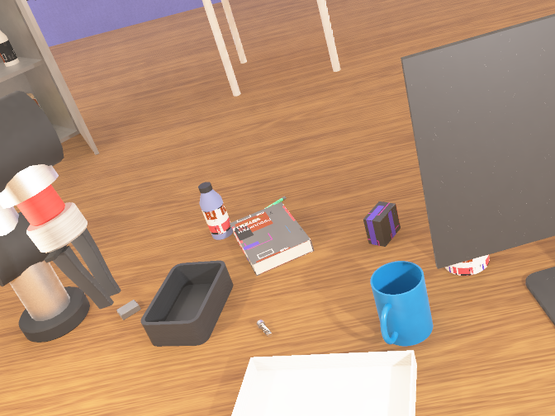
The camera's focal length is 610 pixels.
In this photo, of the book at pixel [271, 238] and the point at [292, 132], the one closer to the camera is the book at pixel [271, 238].
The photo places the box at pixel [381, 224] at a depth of 122 centimetres.
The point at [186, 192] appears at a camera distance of 170 centimetres.
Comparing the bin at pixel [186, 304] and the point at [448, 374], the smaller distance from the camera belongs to the point at [448, 374].
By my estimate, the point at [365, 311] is 110 centimetres from the camera.
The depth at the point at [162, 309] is 123 centimetres.
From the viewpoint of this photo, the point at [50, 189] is 85 centimetres away.
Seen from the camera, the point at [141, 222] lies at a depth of 162 centimetres.
